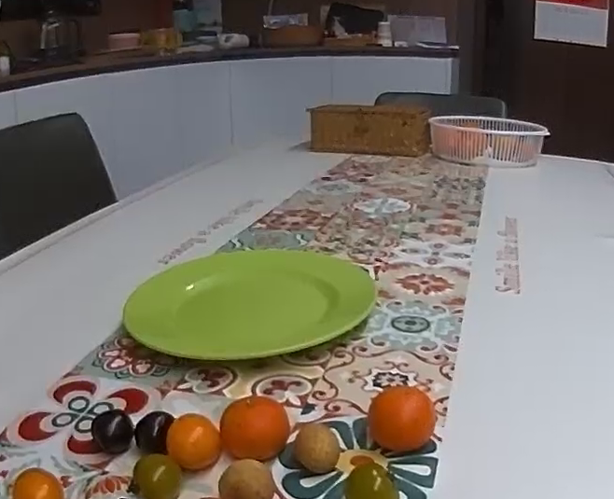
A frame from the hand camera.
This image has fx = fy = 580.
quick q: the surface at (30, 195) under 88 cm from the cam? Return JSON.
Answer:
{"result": false}
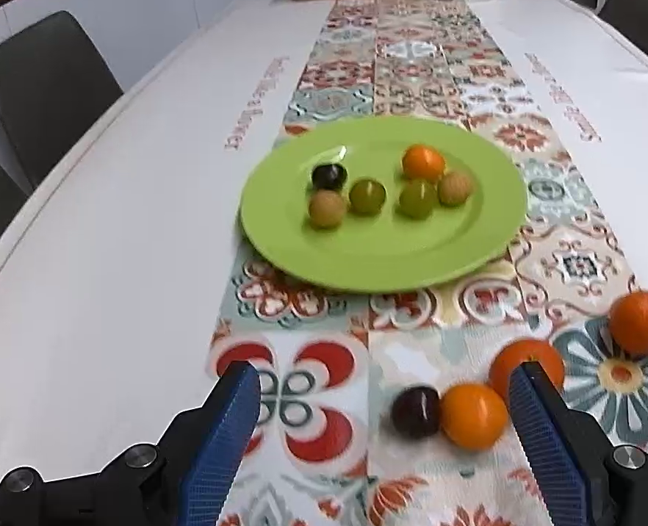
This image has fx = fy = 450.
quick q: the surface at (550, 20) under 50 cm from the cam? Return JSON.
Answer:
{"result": false}
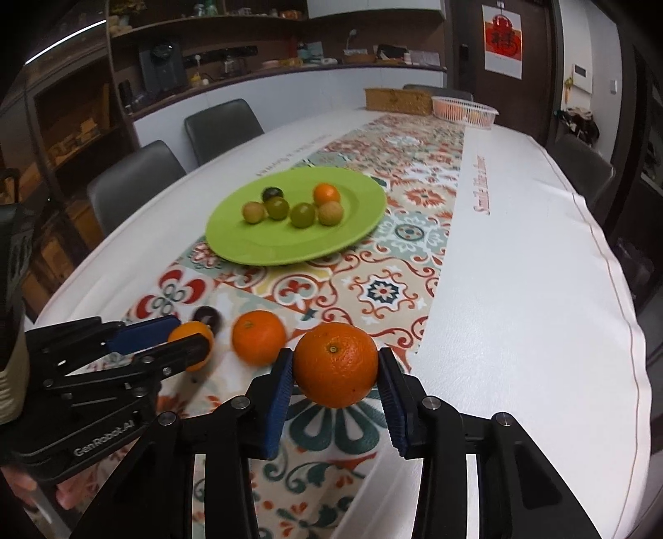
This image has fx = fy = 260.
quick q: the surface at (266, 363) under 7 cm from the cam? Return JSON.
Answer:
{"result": false}
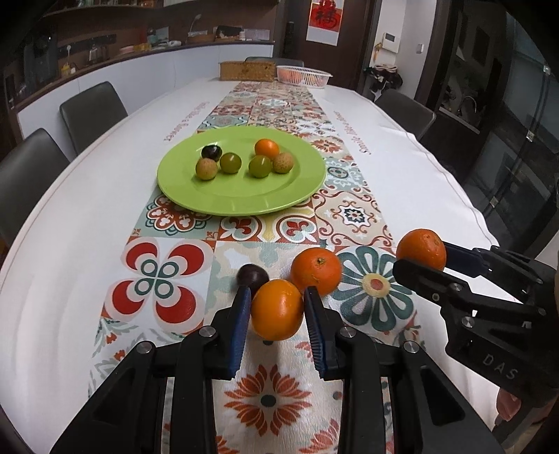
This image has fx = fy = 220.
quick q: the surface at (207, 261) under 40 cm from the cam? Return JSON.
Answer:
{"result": true}
